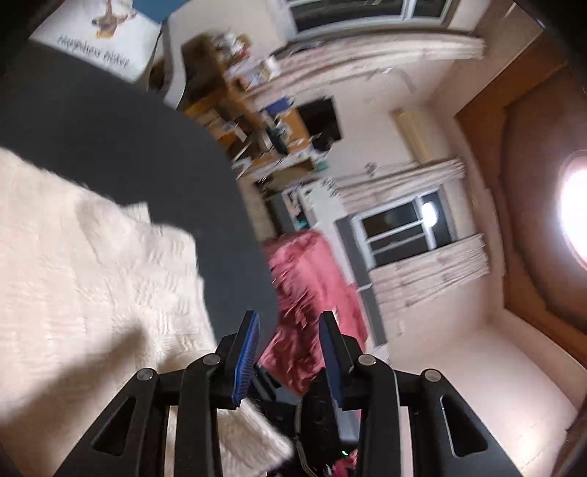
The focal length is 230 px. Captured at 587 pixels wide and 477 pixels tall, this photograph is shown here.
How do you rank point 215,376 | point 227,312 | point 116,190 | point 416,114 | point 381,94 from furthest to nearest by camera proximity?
point 416,114 > point 381,94 > point 227,312 > point 116,190 > point 215,376

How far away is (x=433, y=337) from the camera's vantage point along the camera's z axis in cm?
274.3

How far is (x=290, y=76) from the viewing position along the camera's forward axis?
1.170 metres

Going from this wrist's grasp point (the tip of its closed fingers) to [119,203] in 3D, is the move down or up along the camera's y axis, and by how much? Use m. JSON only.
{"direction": "up", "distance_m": 0.095}

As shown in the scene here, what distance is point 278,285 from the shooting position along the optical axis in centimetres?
90.8

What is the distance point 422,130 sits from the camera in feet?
7.513

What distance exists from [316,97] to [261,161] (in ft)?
2.874

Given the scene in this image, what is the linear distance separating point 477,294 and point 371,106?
3078 millimetres

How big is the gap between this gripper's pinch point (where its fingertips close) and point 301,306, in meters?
0.810

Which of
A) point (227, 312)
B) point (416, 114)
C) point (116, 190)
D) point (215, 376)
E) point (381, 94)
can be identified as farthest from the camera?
point (416, 114)

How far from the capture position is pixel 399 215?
274.2cm

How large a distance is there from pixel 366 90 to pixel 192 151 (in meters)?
2.328

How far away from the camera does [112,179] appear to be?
0.194m

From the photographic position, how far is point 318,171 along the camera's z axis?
8.974 ft

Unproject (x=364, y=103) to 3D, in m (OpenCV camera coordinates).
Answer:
(0.881, -1.789, 2.096)

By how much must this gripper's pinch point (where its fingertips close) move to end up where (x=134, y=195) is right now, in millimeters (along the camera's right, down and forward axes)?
(-192, -111, 95)

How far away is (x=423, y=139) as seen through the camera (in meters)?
2.306

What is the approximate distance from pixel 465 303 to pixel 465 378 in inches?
44.65

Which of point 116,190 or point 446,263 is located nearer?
point 116,190

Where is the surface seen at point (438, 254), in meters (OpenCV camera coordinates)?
(2.040, -0.023, 2.607)

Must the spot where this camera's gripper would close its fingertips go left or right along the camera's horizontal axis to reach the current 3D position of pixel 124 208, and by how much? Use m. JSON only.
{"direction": "left", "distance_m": 0.188}

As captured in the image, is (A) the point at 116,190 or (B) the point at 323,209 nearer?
(A) the point at 116,190

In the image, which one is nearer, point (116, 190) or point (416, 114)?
point (116, 190)

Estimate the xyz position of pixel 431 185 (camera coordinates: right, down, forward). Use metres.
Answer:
(1.888, -0.936, 2.464)

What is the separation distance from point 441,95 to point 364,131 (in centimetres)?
128.5

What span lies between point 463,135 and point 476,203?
96.5cm

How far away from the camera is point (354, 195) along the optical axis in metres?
2.721
